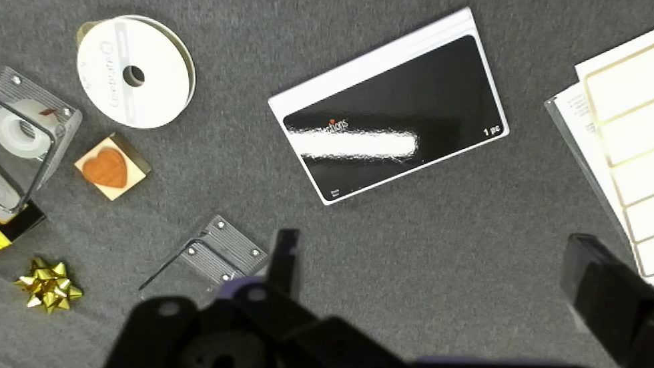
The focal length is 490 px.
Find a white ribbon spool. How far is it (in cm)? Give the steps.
Pixel: (156, 93)
Opposite edges: (124, 15), (147, 128)
Apparent size = sqrt((147 - 124)**2 + (128 - 15)**2) = 115 px
Actual size ~ 10.0 cm
Distance = focal length * actual size / apparent size = 490 * 10.0 / 115 = 42.6 cm
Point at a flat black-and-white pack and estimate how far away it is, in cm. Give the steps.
Pixel: (391, 108)
Opposite edges: (297, 159), (490, 69)
Apparent size = sqrt((490 - 297)**2 + (159 - 69)**2) = 213 px
Actual size ~ 20.2 cm
Distance = focal length * actual size / apparent size = 490 * 20.2 / 213 = 46.5 cm
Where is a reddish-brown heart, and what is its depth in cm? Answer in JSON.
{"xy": [105, 168], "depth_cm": 48.6}
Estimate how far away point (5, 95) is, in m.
0.475
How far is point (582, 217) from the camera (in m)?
0.530
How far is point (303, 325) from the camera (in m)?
0.099
